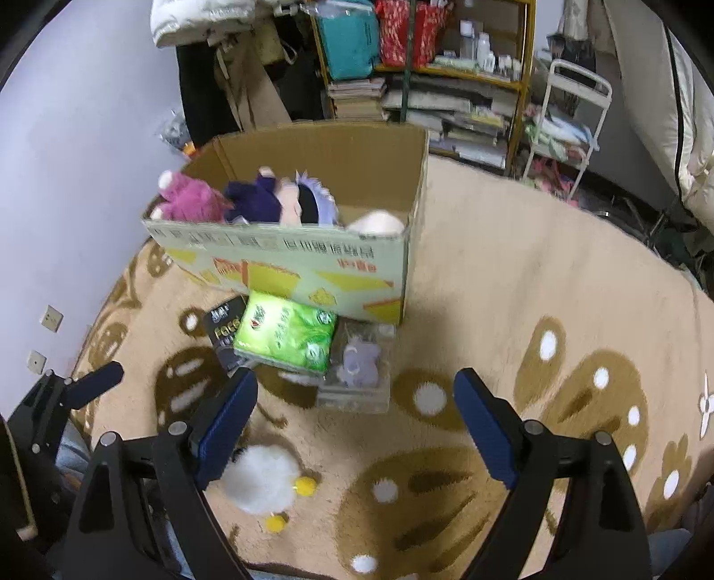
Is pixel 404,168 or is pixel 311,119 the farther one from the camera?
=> pixel 311,119
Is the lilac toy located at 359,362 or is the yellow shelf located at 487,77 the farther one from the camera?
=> the yellow shelf
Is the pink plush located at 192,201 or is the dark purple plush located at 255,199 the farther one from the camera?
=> the pink plush
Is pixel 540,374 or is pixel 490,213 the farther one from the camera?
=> pixel 490,213
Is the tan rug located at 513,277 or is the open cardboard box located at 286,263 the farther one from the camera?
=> the tan rug
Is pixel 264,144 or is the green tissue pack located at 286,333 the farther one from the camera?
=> pixel 264,144
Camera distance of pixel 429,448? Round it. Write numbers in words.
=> nineteen centimetres
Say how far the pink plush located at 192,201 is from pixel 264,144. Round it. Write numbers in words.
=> ten centimetres
